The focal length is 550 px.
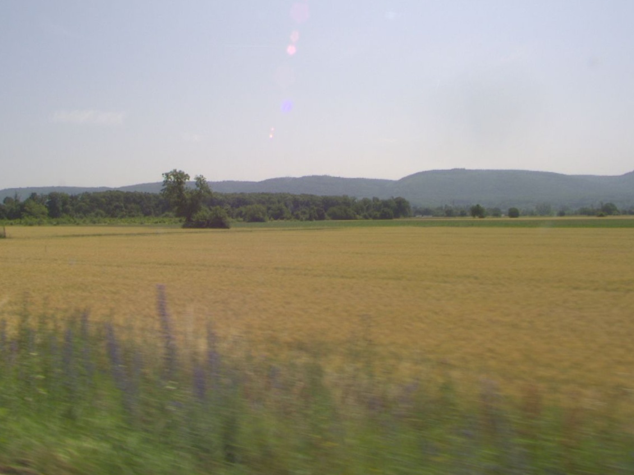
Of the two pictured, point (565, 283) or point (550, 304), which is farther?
point (565, 283)

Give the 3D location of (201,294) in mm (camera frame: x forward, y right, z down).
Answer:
(14906, -3195, 1504)

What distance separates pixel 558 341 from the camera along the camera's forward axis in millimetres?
9720

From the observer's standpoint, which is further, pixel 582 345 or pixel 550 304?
pixel 550 304

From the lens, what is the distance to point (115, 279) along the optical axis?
18.7 m

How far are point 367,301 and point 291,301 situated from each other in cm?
189

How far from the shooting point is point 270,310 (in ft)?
41.6

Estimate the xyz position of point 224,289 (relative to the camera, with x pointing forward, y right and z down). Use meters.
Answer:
(15.91, -2.70, 1.45)

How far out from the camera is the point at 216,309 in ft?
42.3

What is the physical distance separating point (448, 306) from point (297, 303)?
350 cm

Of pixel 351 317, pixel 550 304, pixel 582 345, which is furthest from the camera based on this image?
pixel 550 304

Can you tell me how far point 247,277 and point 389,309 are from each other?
7403 mm

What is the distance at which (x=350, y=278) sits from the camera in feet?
65.5

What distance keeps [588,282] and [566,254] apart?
14.8m

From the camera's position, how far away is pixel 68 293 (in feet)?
48.8

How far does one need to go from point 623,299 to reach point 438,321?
644 centimetres

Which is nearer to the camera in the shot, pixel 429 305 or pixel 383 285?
pixel 429 305

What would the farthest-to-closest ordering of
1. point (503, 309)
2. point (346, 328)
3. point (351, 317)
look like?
point (503, 309) > point (351, 317) > point (346, 328)

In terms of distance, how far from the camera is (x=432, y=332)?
1059 centimetres

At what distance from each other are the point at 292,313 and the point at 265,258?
1684 centimetres

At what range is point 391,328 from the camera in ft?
34.8

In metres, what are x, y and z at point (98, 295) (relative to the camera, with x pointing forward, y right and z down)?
(14.67, -6.06, 1.55)

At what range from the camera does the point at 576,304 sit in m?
14.3
